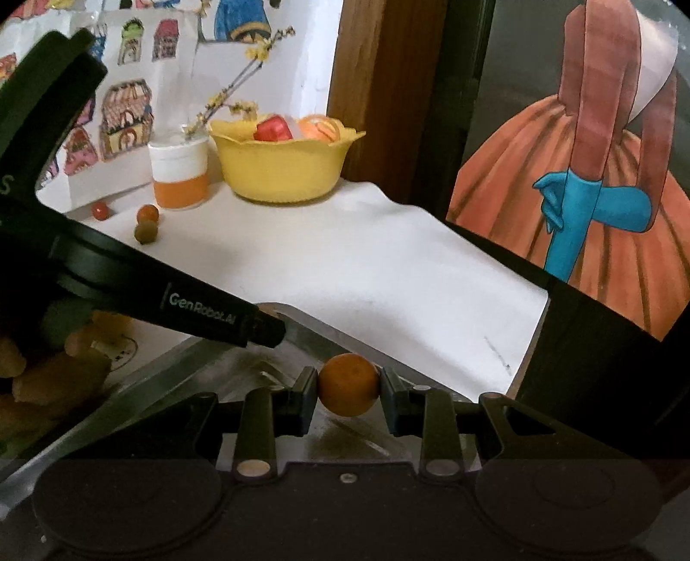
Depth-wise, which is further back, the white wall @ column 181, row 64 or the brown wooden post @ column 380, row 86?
the brown wooden post
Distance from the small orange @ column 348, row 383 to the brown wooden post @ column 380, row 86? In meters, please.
about 0.493 m
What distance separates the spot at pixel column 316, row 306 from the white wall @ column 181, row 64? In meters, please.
about 0.387 m
